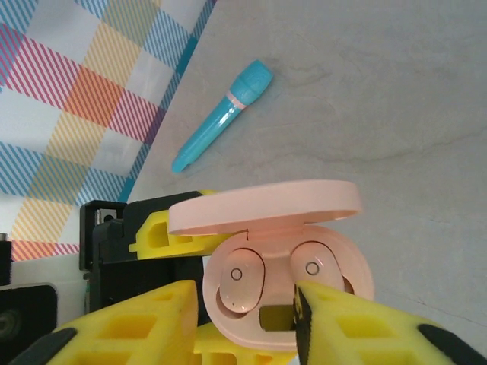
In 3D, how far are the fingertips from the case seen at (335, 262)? About 0.030 meters.
